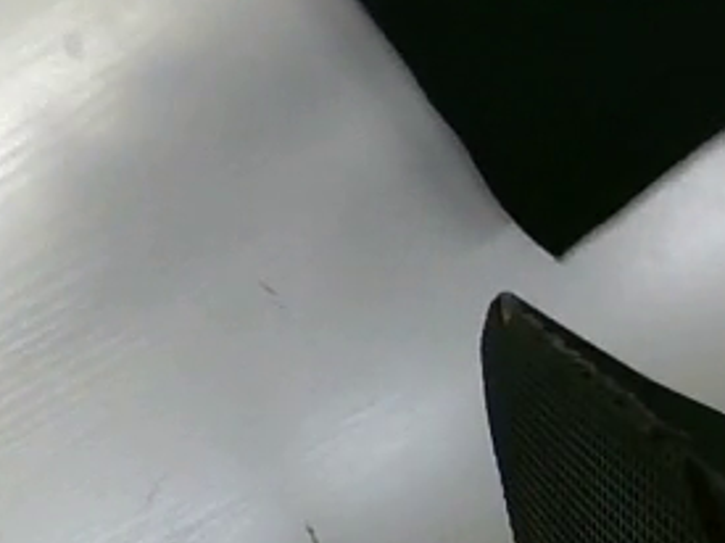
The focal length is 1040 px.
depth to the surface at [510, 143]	35 cm
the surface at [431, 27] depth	34 cm
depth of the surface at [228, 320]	35 cm
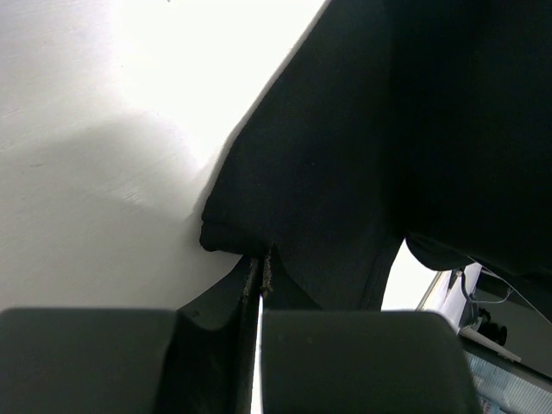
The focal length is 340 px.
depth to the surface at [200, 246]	13 cm
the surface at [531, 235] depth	15 cm
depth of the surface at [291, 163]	14 cm
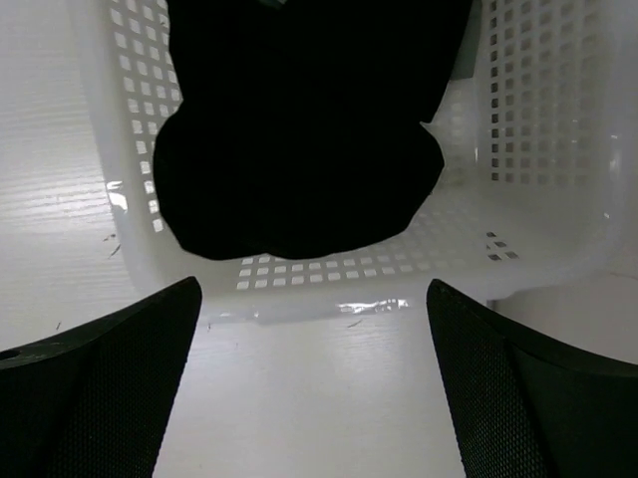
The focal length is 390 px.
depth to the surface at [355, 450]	35 cm
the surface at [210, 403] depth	33 cm
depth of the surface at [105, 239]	30 cm
